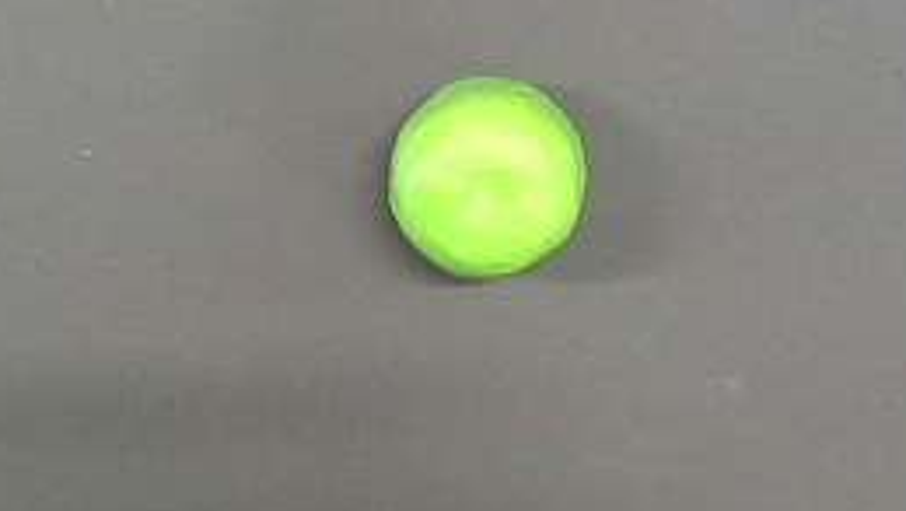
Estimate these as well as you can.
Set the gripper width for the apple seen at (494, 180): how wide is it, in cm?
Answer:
Side to side, the width of the apple seen at (494, 180) is about 7.8cm.
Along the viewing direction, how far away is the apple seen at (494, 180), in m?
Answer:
The apple seen at (494, 180) sits 0.509m from the camera.
